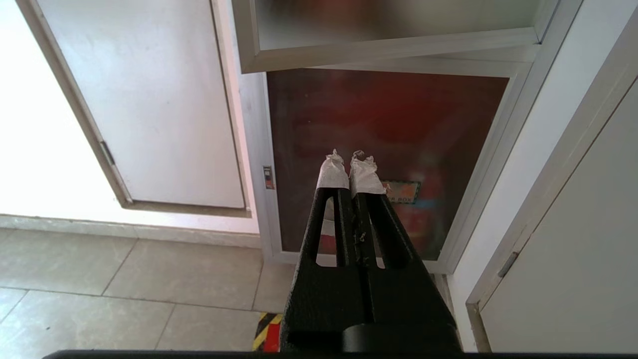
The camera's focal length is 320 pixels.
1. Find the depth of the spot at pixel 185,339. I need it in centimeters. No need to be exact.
About 114 centimetres.
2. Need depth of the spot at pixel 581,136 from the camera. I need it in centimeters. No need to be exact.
About 60 centimetres.
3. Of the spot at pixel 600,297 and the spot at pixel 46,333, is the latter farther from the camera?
Yes.
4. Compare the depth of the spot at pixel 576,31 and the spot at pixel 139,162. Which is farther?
The spot at pixel 139,162.
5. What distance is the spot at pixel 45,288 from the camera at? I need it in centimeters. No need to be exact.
About 128 centimetres.
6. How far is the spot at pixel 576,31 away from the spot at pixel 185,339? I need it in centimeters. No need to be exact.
About 140 centimetres.
